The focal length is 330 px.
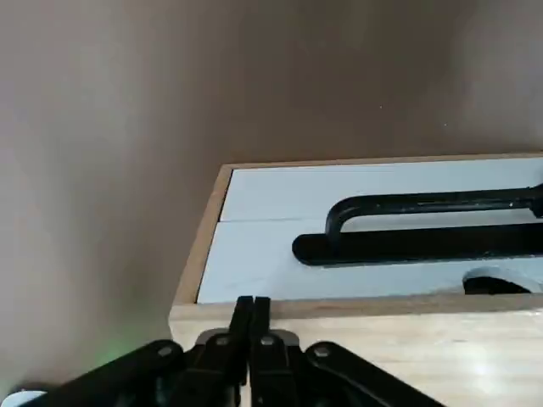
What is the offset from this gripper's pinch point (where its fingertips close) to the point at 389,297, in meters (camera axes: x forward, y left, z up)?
(0.015, -0.069, 0.004)

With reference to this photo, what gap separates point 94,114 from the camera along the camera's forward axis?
1.022 ft

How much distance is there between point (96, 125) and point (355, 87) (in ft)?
0.816

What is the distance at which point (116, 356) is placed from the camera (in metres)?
0.480

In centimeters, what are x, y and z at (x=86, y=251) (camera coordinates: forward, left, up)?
(39.0, 22.3, -5.2)

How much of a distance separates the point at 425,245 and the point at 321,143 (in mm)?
160

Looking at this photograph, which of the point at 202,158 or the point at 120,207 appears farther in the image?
the point at 120,207

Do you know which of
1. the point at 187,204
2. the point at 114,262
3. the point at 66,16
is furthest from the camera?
the point at 114,262

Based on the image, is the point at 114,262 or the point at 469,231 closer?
the point at 469,231

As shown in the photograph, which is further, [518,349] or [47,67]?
[47,67]

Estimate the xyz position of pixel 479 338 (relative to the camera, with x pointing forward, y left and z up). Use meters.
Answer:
(0.167, -0.106, -0.067)

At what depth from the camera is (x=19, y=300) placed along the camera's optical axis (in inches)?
16.90

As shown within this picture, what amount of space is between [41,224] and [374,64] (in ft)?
1.283

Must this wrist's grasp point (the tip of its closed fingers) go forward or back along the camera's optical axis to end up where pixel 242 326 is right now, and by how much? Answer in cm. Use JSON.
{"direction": "back", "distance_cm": 3.3}

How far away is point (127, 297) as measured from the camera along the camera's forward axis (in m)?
0.424

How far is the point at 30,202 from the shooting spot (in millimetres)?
358

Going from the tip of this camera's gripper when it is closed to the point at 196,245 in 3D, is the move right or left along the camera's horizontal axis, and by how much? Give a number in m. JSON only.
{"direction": "left", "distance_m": 0.042}

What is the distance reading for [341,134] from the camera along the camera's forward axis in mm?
319

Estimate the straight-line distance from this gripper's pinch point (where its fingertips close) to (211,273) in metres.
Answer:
0.047

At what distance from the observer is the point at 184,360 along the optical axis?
10.4 centimetres

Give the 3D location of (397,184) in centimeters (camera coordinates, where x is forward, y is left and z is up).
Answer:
(27.7, -10.5, 2.0)

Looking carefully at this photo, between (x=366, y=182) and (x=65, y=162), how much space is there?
298 mm

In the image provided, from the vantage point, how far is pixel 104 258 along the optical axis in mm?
395

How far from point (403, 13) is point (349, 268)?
0.220 m

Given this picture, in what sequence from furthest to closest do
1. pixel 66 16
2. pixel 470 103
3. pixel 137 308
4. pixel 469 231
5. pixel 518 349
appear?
pixel 137 308 → pixel 470 103 → pixel 66 16 → pixel 469 231 → pixel 518 349

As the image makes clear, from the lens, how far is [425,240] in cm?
19.9

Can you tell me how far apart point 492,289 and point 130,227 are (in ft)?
1.126
